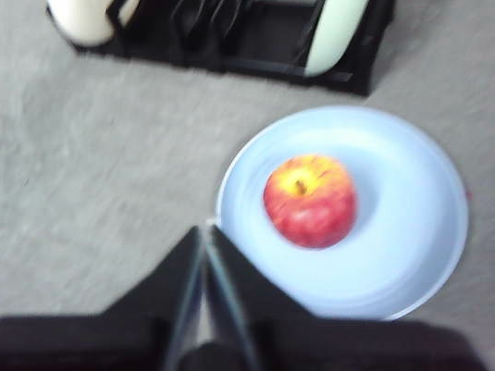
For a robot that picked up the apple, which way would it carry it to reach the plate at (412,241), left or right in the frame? right
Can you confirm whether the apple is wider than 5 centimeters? yep
